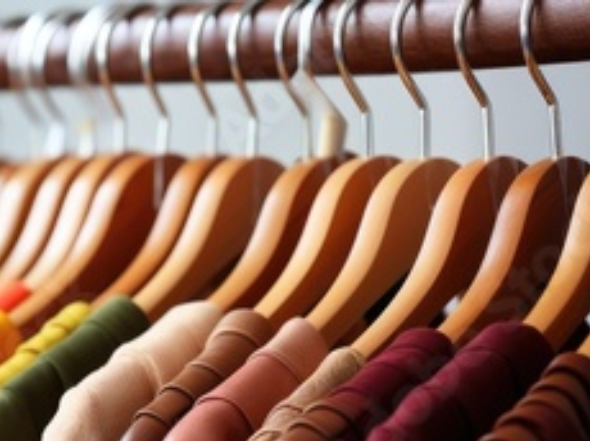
Query: Give the depth of the hanger hook at (x=24, y=73) relative to the camera. (in feet) Just the number.
Result: 7.2
Query: How far is the hanger hook at (x=24, y=73) to the wooden hanger at (x=62, y=178) (feet)? Just the number.
Result: 0.4
